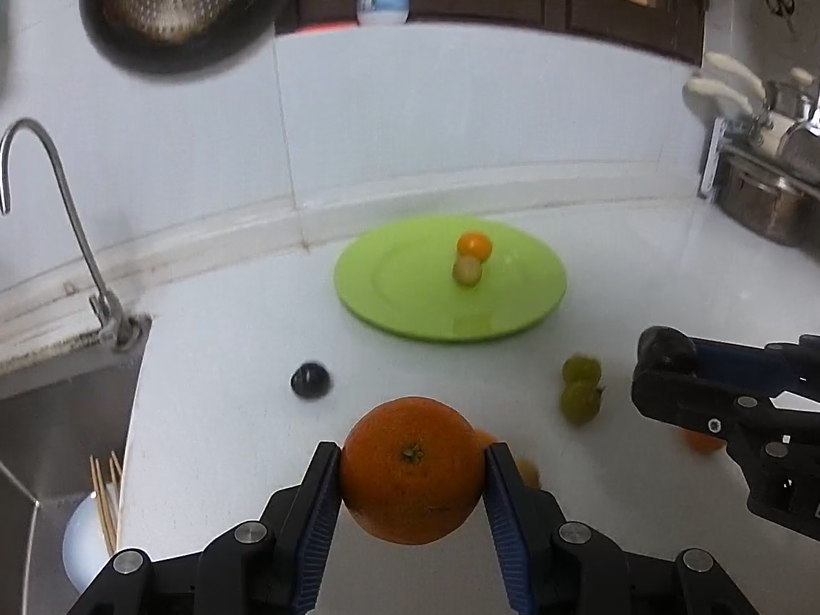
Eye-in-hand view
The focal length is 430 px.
The breadth of the large orange at (410, 461) is about 0.037m.
In camera coordinates, the large orange at (410, 461) has a depth of 0.096m.
In this photo, of the orange fruit at (472, 242) and the dark round fruit at (311, 383), the one closer to the camera is the dark round fruit.
